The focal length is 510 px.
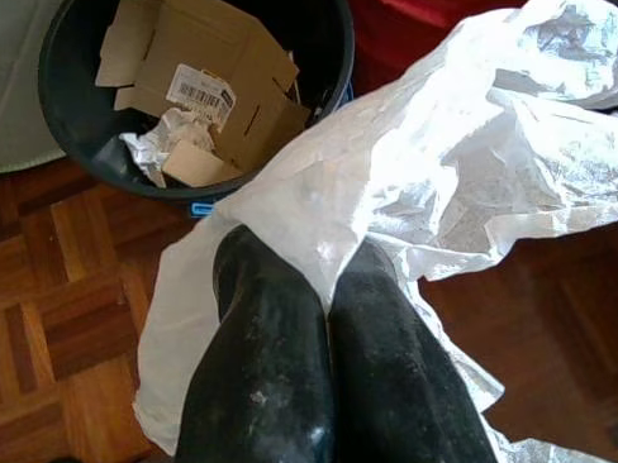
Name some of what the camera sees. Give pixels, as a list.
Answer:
- crumpled white plastic bag (467, 160)

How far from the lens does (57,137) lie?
17.94 inches

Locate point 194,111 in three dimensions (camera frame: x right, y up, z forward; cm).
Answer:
(-13.9, 14.6, 61.2)

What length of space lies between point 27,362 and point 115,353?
130mm

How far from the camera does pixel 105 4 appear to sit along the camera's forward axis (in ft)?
1.692

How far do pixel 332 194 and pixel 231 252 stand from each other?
17 millimetres

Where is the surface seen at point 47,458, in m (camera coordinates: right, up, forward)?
(-0.345, -0.299, 0.674)

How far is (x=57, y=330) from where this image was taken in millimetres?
721

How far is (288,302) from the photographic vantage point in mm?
61

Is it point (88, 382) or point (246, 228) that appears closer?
point (246, 228)

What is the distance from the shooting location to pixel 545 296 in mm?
687

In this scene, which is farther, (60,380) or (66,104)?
(60,380)

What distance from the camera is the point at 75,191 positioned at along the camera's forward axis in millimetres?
775

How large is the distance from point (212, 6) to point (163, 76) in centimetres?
10.0

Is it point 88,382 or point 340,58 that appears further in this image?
point 88,382

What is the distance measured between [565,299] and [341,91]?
45.3 cm

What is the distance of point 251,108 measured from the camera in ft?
1.881

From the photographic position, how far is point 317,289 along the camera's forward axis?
0.217 ft
